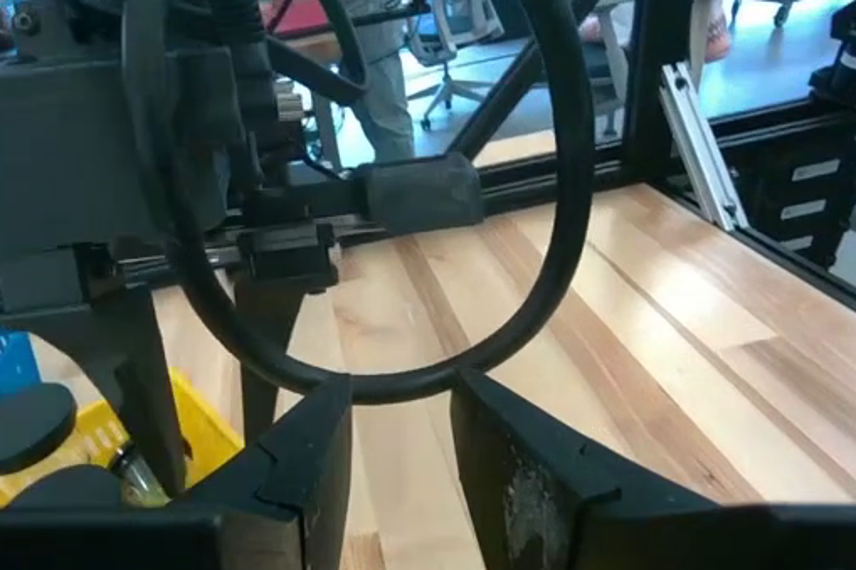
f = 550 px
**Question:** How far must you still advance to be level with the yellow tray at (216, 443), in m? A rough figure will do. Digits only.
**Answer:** 0.14

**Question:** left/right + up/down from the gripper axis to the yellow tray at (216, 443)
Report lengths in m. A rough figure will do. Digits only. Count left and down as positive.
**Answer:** [0.08, 0.11]

